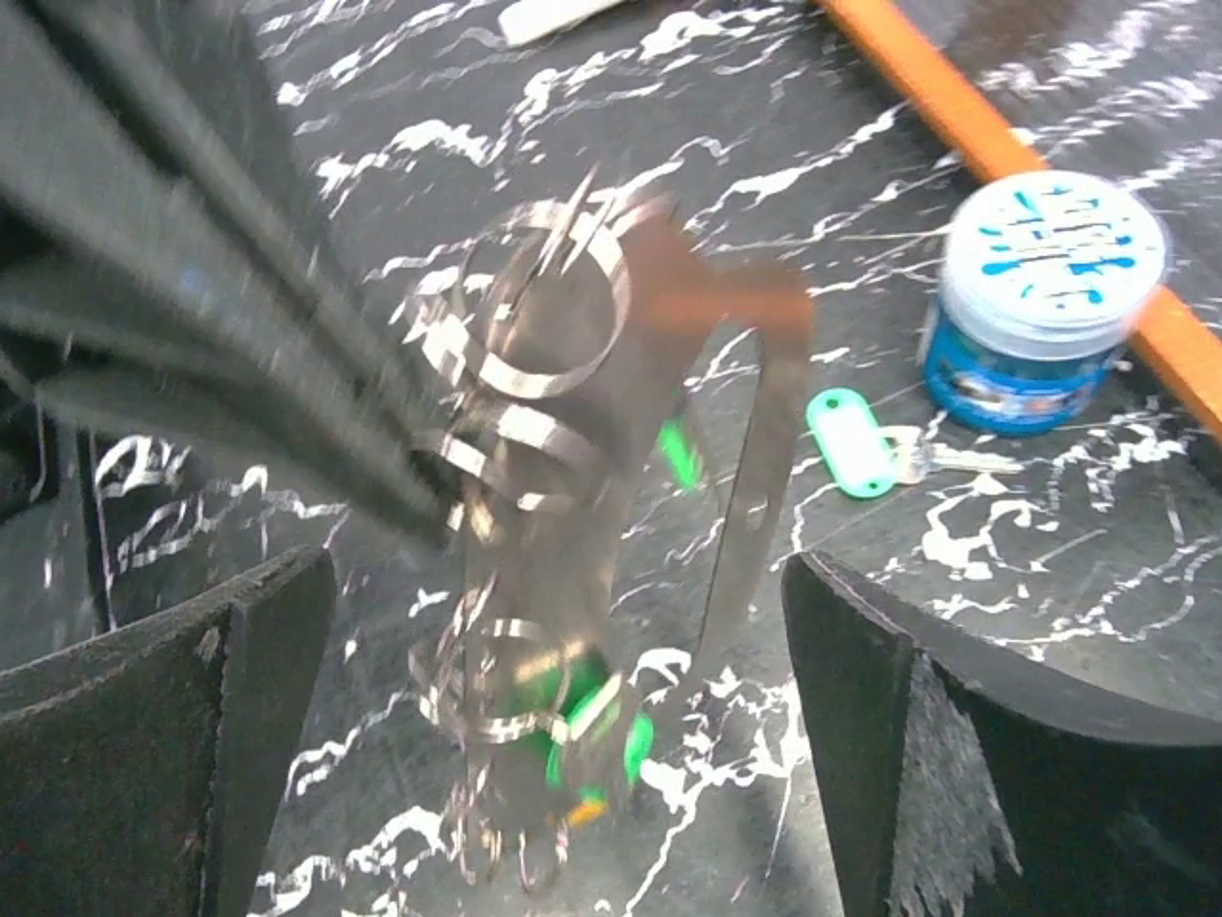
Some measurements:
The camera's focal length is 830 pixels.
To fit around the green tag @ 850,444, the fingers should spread 1 in.
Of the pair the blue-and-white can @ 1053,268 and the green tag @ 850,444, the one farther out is the green tag.
